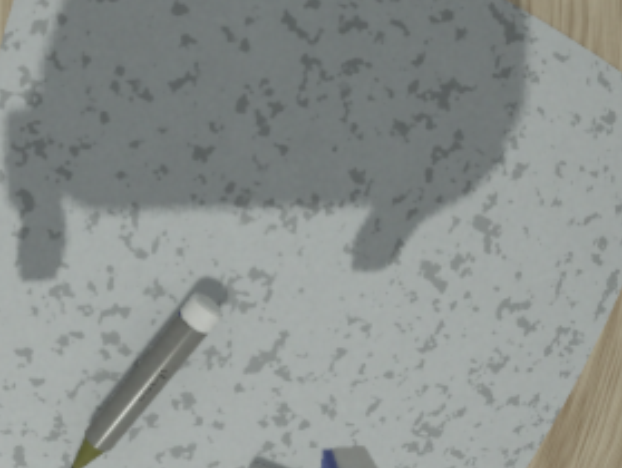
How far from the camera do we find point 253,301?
19.8 cm

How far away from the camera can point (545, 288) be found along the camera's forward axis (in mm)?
223

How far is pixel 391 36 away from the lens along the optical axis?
186 millimetres

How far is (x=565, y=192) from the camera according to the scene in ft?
0.704

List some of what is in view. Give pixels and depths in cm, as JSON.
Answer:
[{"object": "marker", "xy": [148, 377], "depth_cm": 18.5}]

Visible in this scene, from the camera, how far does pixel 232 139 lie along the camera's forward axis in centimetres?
18.3

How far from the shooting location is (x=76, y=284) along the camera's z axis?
0.602ft

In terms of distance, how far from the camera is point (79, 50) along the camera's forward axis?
0.542ft

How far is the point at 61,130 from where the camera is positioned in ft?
0.558
